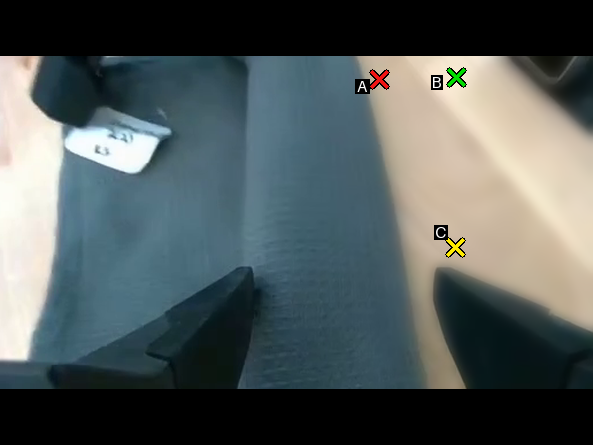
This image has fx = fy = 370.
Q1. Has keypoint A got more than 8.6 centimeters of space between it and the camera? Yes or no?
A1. Yes

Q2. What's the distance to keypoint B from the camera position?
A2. 19.9 centimeters

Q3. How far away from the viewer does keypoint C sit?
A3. 16.3 centimeters

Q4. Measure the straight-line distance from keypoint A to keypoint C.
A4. 10.6 centimeters

